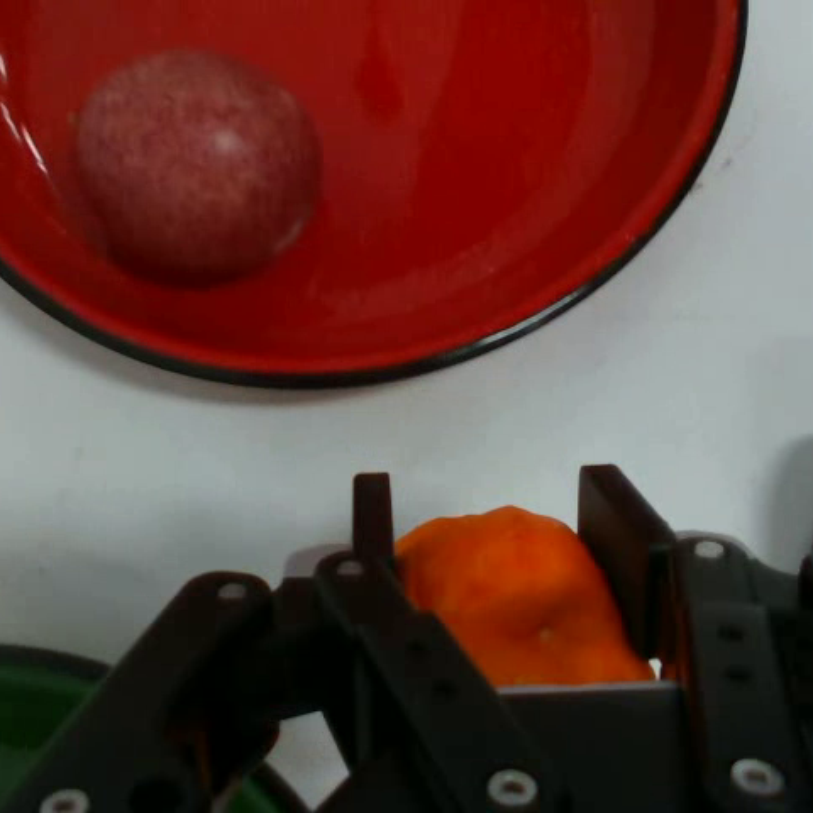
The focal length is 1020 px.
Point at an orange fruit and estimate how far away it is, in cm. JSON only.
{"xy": [519, 593], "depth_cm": 16.7}
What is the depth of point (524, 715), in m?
0.113
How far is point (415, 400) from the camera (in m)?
0.284
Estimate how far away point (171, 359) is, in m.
0.263
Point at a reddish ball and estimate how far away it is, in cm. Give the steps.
Pixel: (197, 165)
Endpoints: (90, 93), (292, 242)
Size in the image = sqrt((292 - 90)**2 + (242 - 93)**2) = 251 px
True size ~ 6.2 cm
Distance from the camera = focal length * true size / size in the image = 1020 * 6.2 / 251 = 25.2 cm
